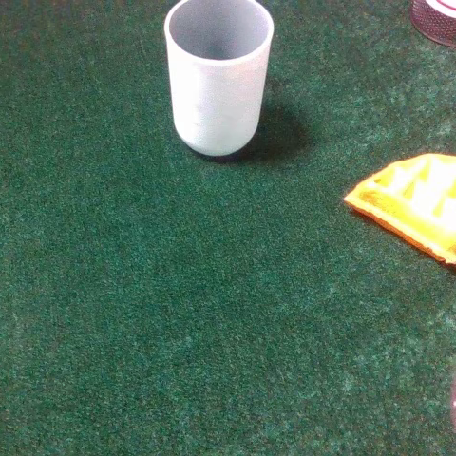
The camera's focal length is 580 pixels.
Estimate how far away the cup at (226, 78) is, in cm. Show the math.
Real span ≈ 6.8 cm
Edge pixels: (169, 78), (265, 78)
Span in pixels = 265 − 169 = 96 px
Distance = focal length × real span / span in pixels = 580 × 6.8 / 96 = 41.1 cm
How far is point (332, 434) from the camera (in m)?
0.351
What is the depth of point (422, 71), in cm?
51.2
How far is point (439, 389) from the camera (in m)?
0.365
